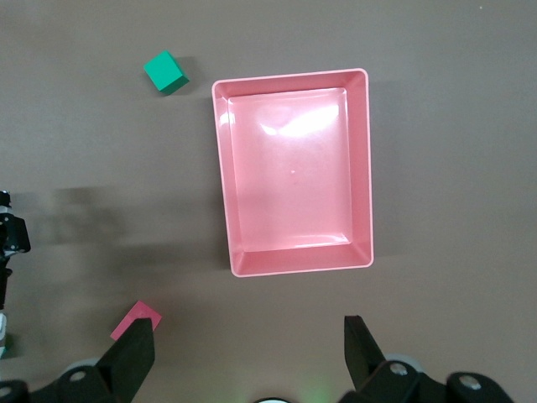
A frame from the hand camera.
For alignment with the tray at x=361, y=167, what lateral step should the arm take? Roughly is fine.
right by 17 centimeters
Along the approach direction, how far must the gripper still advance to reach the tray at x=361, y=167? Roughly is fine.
40 centimeters
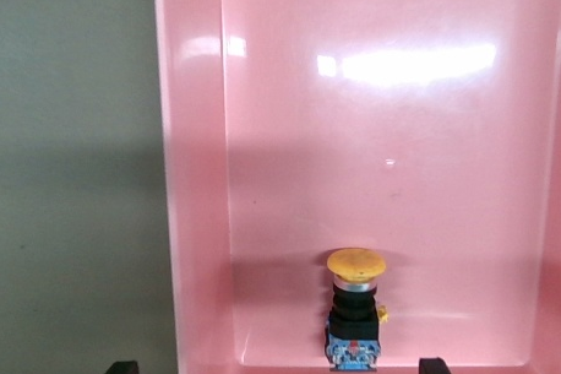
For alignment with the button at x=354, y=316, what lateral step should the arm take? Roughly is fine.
right by 4 centimeters
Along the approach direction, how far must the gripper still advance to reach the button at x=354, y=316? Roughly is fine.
15 centimeters
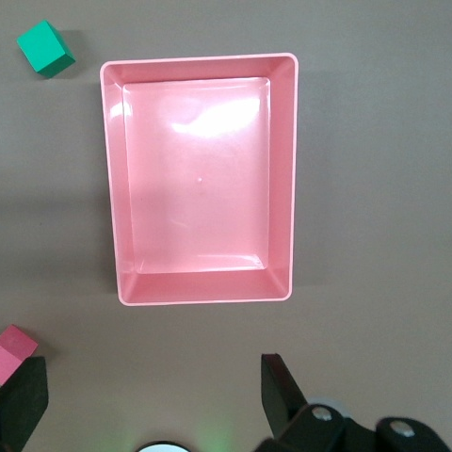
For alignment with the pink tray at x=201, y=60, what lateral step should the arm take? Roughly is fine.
right by 4 centimeters
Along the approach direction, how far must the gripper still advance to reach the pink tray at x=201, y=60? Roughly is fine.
31 centimeters
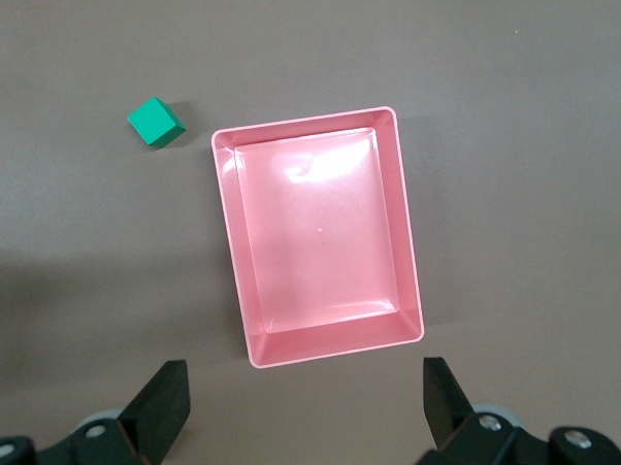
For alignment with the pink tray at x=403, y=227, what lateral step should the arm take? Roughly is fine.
right by 11 centimeters
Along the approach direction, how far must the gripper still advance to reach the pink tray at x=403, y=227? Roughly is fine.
40 centimeters
